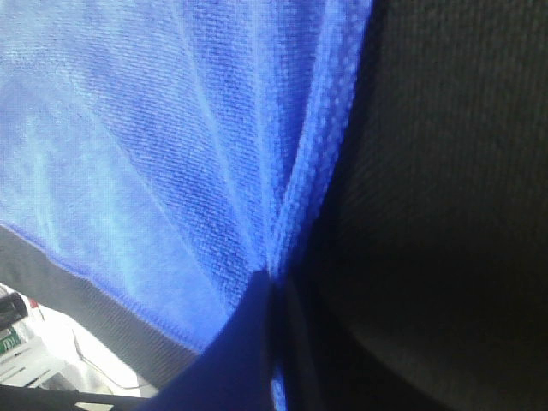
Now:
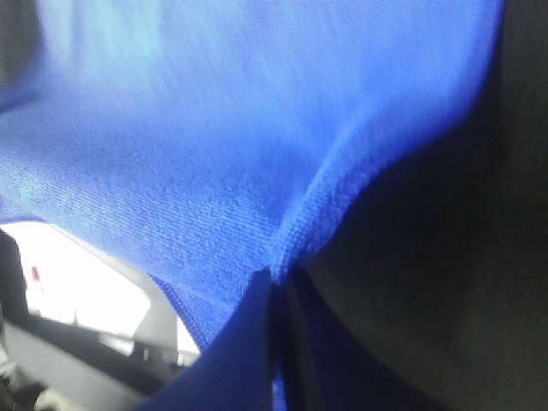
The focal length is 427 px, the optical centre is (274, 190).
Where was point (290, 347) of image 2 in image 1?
on the gripper
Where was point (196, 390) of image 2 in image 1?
on the gripper
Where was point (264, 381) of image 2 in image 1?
on the gripper
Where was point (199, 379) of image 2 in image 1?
on the gripper
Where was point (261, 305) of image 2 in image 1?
on the gripper
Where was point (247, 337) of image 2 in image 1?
on the gripper
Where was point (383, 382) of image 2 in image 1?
on the gripper
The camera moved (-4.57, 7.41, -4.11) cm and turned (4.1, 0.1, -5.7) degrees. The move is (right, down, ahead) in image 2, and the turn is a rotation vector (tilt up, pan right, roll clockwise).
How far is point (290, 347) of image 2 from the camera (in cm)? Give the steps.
Match in image 1: it moves with the camera, so can't triangulate
Estimated depth: about 9.4 cm
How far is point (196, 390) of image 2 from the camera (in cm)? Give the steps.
Match in image 1: it moves with the camera, so can't triangulate
Estimated depth: about 6.5 cm
